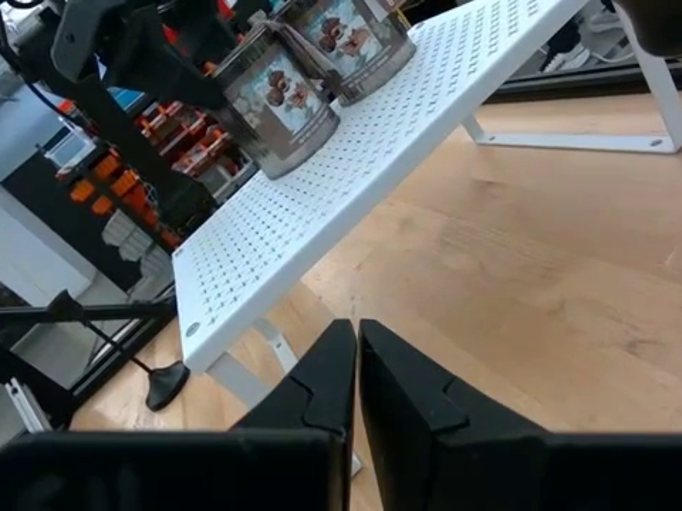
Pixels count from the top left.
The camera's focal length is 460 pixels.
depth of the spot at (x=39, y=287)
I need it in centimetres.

418.6 cm

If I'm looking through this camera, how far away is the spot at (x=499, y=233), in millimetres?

373 mm

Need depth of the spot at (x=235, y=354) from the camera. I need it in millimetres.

509 mm

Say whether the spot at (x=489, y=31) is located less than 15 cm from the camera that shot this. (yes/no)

no

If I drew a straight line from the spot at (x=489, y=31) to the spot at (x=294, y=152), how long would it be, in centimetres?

15.1 cm

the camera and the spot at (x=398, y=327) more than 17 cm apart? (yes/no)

yes

